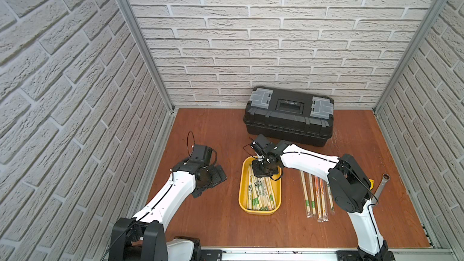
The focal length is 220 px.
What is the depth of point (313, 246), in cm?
79.6
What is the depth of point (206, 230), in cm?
82.7
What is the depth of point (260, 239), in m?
0.809
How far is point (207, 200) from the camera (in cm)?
89.7
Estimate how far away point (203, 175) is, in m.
0.647
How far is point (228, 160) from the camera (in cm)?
101.9
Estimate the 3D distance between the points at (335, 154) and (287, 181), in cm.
27.9
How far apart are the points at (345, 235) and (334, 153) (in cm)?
36.5
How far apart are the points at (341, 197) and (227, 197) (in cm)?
52.3
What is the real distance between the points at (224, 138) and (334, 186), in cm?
67.6
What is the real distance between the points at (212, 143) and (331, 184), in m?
0.689
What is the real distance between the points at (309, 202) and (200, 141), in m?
0.591
